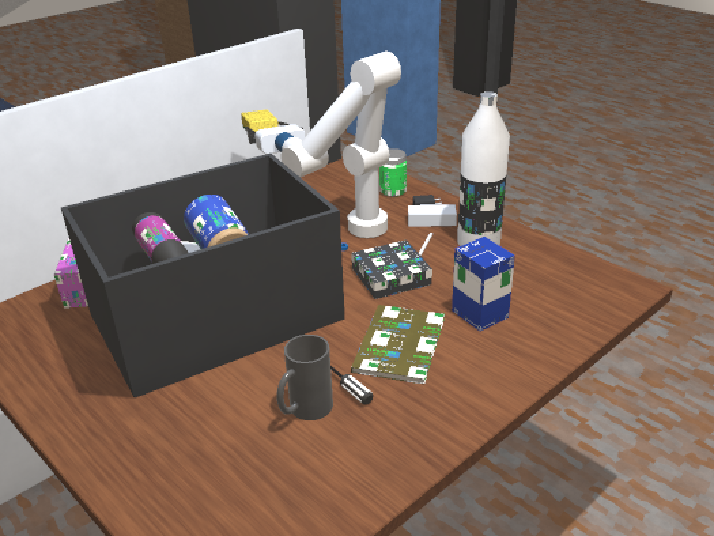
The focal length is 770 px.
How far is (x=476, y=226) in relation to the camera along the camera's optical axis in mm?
1514

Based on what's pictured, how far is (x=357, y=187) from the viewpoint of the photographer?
156.3 cm

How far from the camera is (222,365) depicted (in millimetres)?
1277

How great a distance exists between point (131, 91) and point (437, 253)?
0.746 m

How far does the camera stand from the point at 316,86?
9.124 feet

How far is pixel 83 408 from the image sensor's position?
120.1 centimetres

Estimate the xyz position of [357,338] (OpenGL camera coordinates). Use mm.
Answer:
(0, -120, -1326)

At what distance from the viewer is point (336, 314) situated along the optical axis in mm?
1357

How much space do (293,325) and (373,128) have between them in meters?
0.420

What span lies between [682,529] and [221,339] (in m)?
1.173

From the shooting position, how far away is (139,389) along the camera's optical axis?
3.985 ft

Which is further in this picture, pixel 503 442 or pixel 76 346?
pixel 503 442

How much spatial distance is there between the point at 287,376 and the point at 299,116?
42.79 inches

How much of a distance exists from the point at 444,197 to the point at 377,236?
227mm

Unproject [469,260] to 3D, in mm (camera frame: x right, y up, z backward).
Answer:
(188, 12, -1285)

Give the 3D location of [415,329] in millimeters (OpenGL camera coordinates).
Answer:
(100, -106, -1321)

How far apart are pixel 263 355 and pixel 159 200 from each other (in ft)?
1.084

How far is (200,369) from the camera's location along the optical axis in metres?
1.258

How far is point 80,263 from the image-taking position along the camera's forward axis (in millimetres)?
1280
